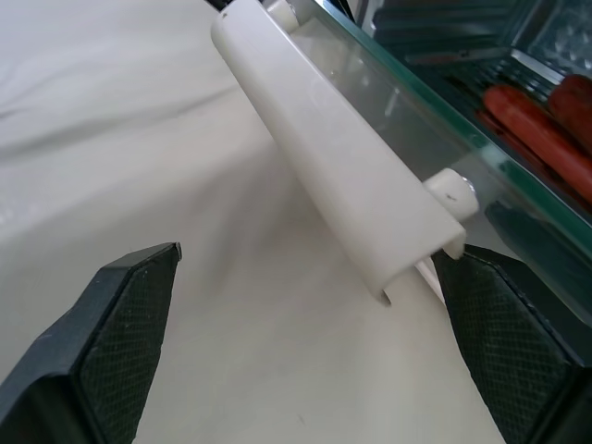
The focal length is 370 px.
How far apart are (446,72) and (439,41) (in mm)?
30

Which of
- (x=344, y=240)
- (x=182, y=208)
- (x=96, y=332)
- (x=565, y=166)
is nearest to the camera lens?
(x=96, y=332)

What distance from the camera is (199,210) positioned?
26.1 centimetres

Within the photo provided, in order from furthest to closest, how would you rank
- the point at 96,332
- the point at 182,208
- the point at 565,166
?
the point at 182,208 → the point at 565,166 → the point at 96,332

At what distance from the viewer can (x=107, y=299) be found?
6.7cm

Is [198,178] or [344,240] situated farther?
[198,178]

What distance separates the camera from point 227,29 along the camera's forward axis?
0.429ft

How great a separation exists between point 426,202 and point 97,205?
240 mm

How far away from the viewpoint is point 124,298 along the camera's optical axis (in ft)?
0.226

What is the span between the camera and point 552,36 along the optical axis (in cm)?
30.6

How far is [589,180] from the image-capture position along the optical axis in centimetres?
18.1

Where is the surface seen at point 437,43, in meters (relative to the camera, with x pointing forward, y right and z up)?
(0.298, 0.120, 0.147)

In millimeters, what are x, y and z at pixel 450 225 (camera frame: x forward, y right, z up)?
(77, 34, -1)

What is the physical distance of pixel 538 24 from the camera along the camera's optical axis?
310 millimetres

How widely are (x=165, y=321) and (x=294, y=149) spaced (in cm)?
5.7

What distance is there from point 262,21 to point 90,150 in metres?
0.214

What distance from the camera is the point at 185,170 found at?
0.915 ft

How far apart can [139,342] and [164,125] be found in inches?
10.55

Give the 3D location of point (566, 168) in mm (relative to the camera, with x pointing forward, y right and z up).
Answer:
(189, 144, 28)

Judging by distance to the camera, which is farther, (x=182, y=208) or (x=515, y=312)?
(x=182, y=208)

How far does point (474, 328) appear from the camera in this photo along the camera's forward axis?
0.078 metres

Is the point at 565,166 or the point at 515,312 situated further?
the point at 565,166

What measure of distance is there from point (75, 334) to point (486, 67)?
0.354 meters
